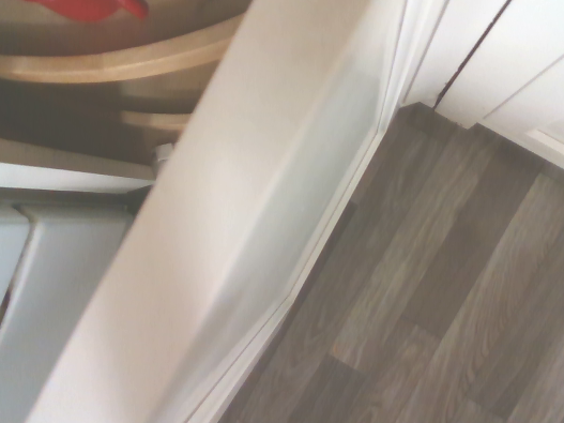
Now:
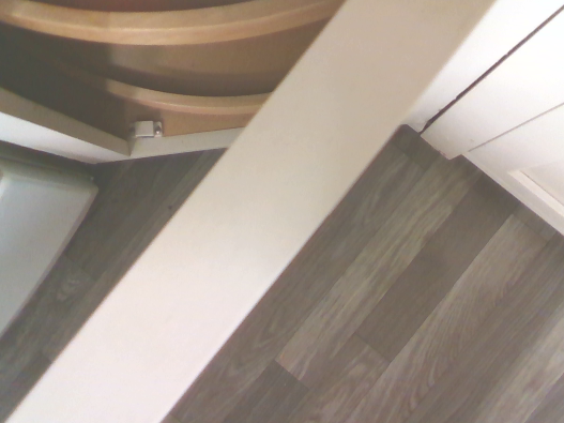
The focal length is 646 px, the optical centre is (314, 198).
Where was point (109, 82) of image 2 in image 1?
[124, 115]
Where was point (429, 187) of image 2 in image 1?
[452, 161]
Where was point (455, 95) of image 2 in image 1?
[457, 67]
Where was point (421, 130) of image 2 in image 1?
[433, 105]
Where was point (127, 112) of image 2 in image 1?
[147, 139]
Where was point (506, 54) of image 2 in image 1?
[493, 21]
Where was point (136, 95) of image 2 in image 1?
[152, 122]
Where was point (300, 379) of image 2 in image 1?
[355, 368]
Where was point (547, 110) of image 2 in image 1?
[545, 69]
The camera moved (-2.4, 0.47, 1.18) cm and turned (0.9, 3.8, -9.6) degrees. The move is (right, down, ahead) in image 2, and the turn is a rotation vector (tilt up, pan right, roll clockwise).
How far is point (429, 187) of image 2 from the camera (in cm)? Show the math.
Match in image 1: (452, 161)
Lens distortion: small
Without the rotation = (452, 161) rotated by (-0.9, -3.8, 9.6) degrees = (411, 191)
Parallax in x = 411 - 429 = -18 px
Pixels from centre = 411 - 314 = 97 px
Depth = (focal length * move right - pixels from centre * move ahead) / parallax = (646 * (-2.4) - 97 * 1.18) / (-18) = (-1550.4 - 114.46) / (-18) = -1664.86 / (-18) = 92.5 cm
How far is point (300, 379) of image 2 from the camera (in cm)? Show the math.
Match in image 1: (355, 368)
Lens distortion: small
Without the rotation = (355, 368) rotated by (-0.9, -3.8, 9.6) degrees = (283, 380)
Parallax in x = 283 - 300 = -17 px
Pixels from centre = 283 - 314 = -31 px
Depth = (focal length * move right - pixels from centre * move ahead) / parallax = (646 * (-2.4) - (-31) * 1.18) / (-17) = (-1550.4 - (-36.58)) / (-17) = -1513.82 / (-17) = 89.0 cm
